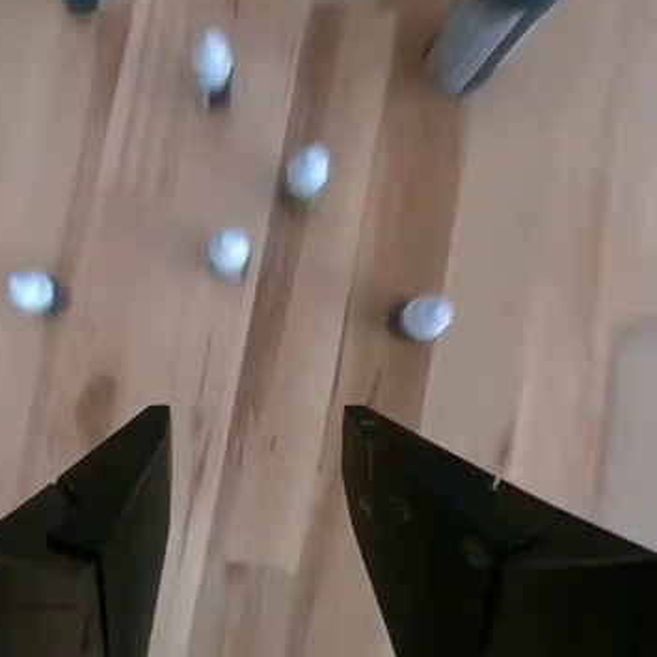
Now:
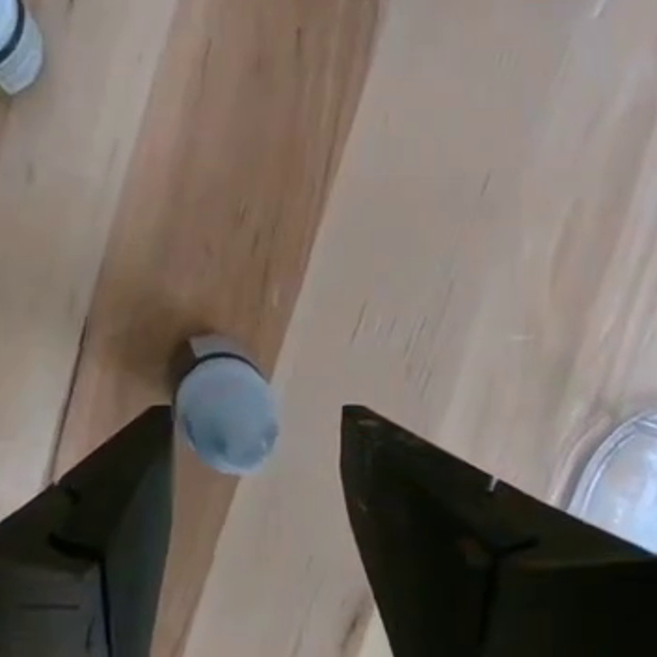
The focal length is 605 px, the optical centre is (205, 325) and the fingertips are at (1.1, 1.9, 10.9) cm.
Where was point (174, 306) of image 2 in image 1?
[386, 289]
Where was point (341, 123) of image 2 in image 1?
[454, 199]
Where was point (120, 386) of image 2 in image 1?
[364, 334]
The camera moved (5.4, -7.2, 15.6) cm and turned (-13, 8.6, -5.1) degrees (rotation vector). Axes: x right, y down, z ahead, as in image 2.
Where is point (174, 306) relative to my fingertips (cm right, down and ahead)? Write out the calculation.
In image 1: (386, 289)
Lens distortion: small
Without the rotation = (386, 289) rotated by (13, -8.6, 5.1) degrees = (304, 163)
Disparity in y = 163 - 306 = -143 px
Pixels from centre = 163 - 325 = -162 px
Depth = (focal length * move down - pixels from centre * move ahead) / disparity = (605 * (-7.2) - (-162) * 15.6) / (-143) = (-4356 - (-2527.2)) / (-143) = -1828.8 / (-143) = 12.8 cm
Right of the camera = (x - centre x) * depth / focal length = (174 - 205) * 12.8 / 605 = -0.7 cm
Down from the camera = (y - centre y) * depth / focal length = (306 - 325) * 12.8 / 605 = -0.4 cm
From the fingertips = (right, down, depth) - fingertips = (-0.7, -0.4, 12.8) - (1.1, 1.9, 10.9) = (-1.8, -2.3, 1.9) cm
Would the fingertips close on that exact spot? no
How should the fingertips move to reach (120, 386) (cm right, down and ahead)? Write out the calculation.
In image 1: (364, 334)
Lens distortion: small
Without the rotation = (364, 334) rotated by (13, -8.6, 5.1) degrees = (277, 207)
Disparity in y = 207 - 386 = -179 px
Pixels from centre = 207 - 325 = -118 px
Depth = (focal length * move down - pixels from centre * move ahead) / disparity = (605 * (-7.2) - (-118) * 15.6) / (-179) = (-4356 - (-1840.8)) / (-179) = -2515.2 / (-179) = 14.1 cm
Right of the camera = (x - centre x) * depth / focal length = (120 - 205) * 14.1 / 605 = -2.0 cm
Down from the camera = (y - centre y) * depth / focal length = (386 - 325) * 14.1 / 605 = 1.4 cm
From the fingertips = (right, down, depth) - fingertips = (-2.0, 1.4, 14.1) - (1.1, 1.9, 10.9) = (-3.1, -0.5, 3.2) cm
Would the fingertips close on that exact spot? no
